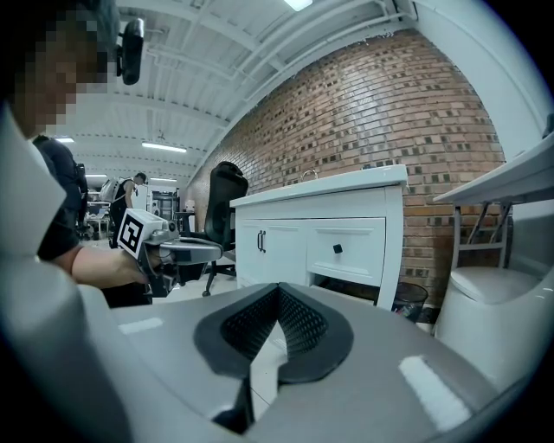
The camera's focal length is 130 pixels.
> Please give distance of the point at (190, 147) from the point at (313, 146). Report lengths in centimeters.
395 centimeters
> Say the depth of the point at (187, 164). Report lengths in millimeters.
3983 millimeters
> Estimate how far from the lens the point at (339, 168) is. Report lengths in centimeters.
82 centimeters
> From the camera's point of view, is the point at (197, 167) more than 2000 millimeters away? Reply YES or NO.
YES
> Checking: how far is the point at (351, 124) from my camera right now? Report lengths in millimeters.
720 millimeters
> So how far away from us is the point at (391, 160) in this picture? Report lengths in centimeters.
58 centimeters
